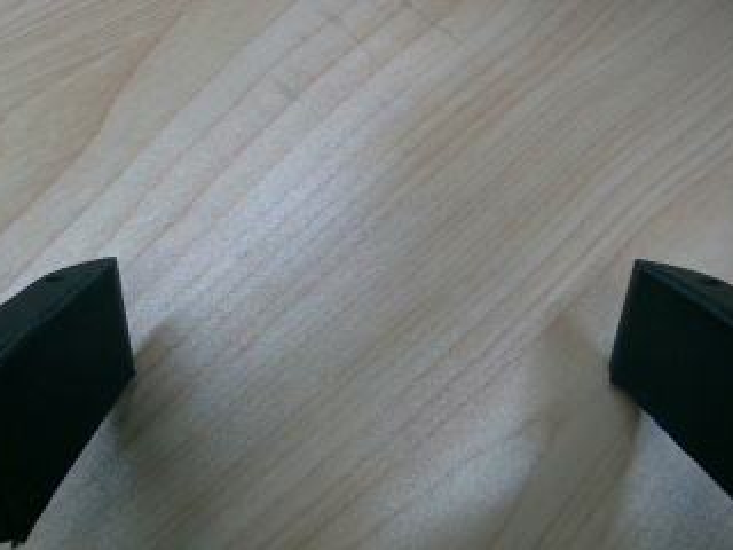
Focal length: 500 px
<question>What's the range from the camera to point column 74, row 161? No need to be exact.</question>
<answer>I'd say 11 centimeters.</answer>
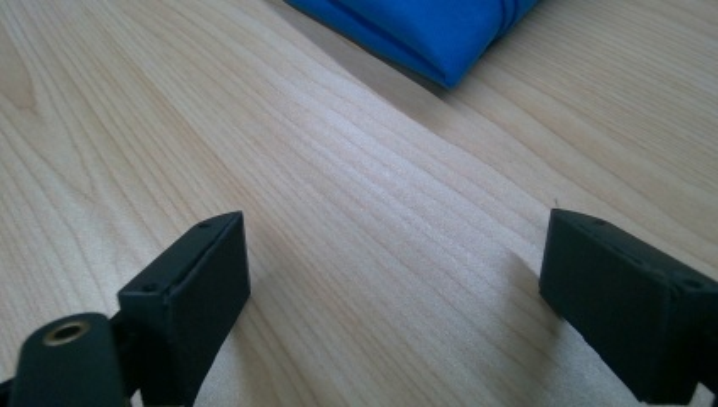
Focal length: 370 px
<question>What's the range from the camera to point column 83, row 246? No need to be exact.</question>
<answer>I'd say 11 centimeters.</answer>
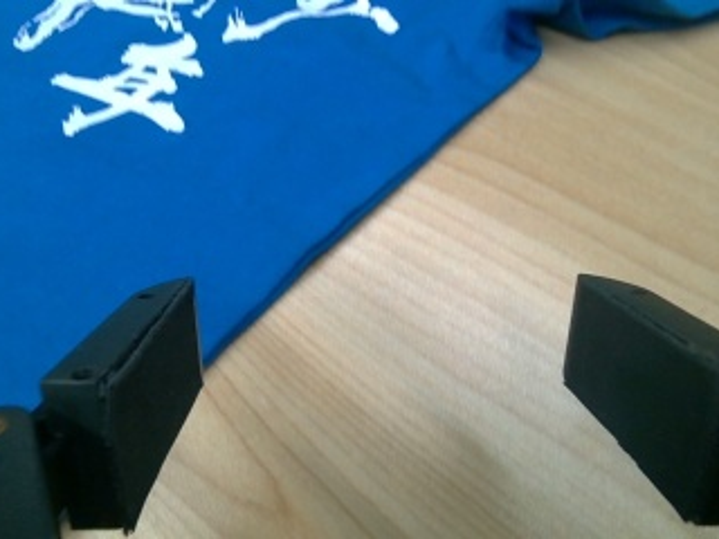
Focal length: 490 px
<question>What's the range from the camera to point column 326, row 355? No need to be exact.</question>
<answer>I'd say 14 centimeters.</answer>
